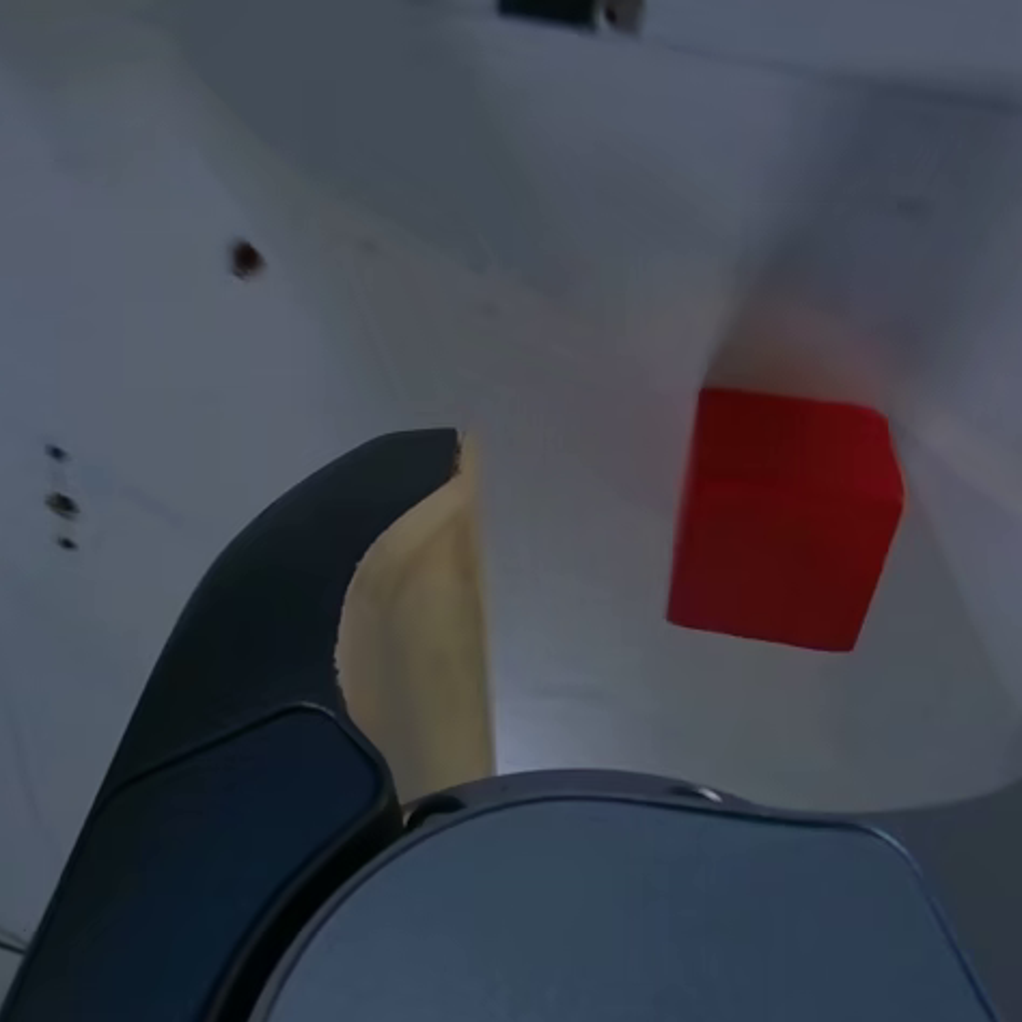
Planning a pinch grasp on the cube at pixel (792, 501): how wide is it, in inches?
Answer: around 1.6 inches
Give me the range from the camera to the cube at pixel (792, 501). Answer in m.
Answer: around 0.162 metres
